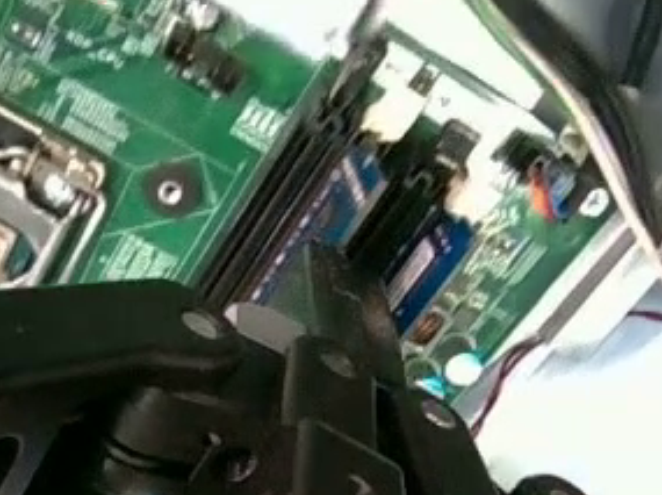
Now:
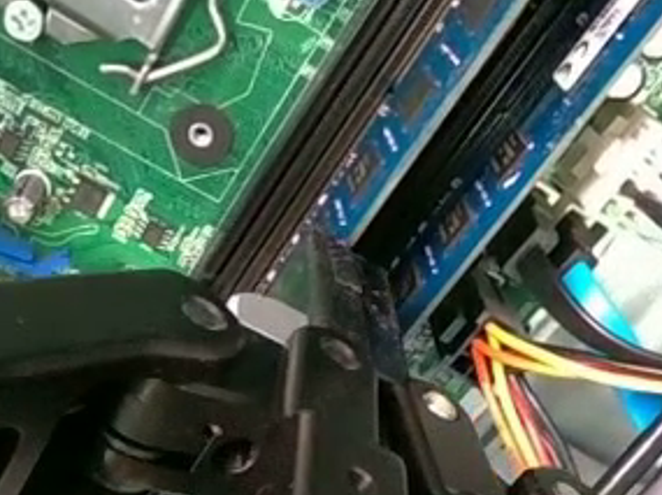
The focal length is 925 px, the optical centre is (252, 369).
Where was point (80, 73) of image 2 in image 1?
out of view
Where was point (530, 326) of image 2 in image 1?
out of view
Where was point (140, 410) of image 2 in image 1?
moved
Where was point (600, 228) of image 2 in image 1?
out of view
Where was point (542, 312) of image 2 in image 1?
out of view
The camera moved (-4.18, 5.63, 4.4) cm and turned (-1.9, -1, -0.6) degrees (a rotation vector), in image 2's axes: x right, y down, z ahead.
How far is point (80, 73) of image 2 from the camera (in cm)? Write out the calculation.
Match in image 1: out of view, so can't triangulate
Depth by eye ≈ 17.0 cm
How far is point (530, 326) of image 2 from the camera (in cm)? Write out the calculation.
Match in image 1: out of view, so can't triangulate
Depth by eye ≈ 17.1 cm
